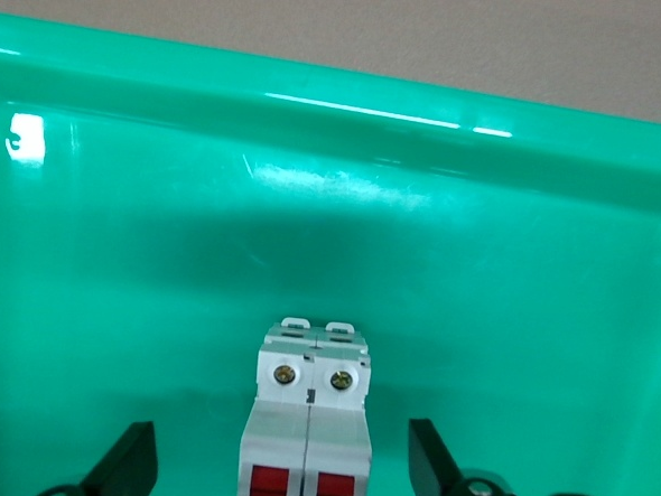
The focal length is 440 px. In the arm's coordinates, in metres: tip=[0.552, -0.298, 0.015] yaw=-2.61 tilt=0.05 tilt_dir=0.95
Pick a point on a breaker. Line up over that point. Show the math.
Breaker: at (304, 465)
Where the gripper would land: (282, 428)
Error right in the picture ≈ 0.011 m
Error up in the picture ≈ 0.012 m, ignoring height (the point only appears below the landing spot because of the viewpoint)
Picture right, in the arm's axes = (cos(yaw), sin(yaw)) = (cos(-2.61), sin(-2.61)) = (-0.862, -0.507)
Picture up, in the arm's axes = (-sin(yaw), cos(yaw)) = (0.507, -0.862)
Move = error right · picture right + error up · picture up = 0.011 · (-0.862, -0.507) + 0.012 · (0.507, -0.862) = (-0.003, -0.016) m
Target = tip + move = (0.552, -0.298) + (-0.003, -0.016) = (0.549, -0.314) m
Length of the move = √((-0.003)² + (-0.016)²) = 0.016 m
Already lined up (within 0.02 m)? 0.016 < 0.02, so yes
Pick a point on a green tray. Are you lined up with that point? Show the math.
Green tray: at (159, 198)
Where the gripper would land: (282, 428)
Error right in the picture ≈ -0.050 m
Error up in the picture ≈ 0.087 m
Picture right, in the arm's axes = (cos(yaw), sin(yaw)) = (cos(-2.61), sin(-2.61)) = (-0.862, -0.507)
Picture up, in the arm's axes = (-sin(yaw), cos(yaw)) = (0.507, -0.862)
Move = error right · picture right + error up · picture up = -0.050 · (-0.862, -0.507) + 0.087 · (0.507, -0.862) = (0.087, -0.050) m
Target = tip + move = (0.552, -0.298) + (0.087, -0.050) = (0.639, -0.348) m
Length of the move = √(0.087² + (-0.050)²) = 0.100 m
Lined up (within 0.02 m)? 0.100 ≥ 0.02, so no
